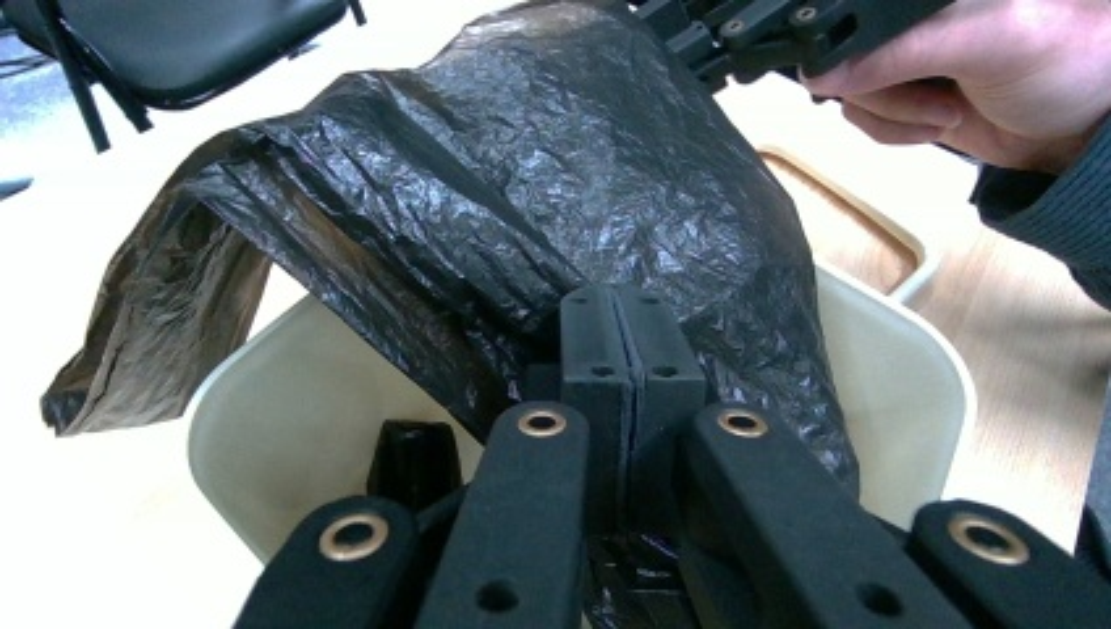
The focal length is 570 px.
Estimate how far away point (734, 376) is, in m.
0.120
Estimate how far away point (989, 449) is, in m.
0.292
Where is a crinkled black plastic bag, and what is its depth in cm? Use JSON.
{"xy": [514, 174], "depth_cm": 13.8}
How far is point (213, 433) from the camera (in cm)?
14.0
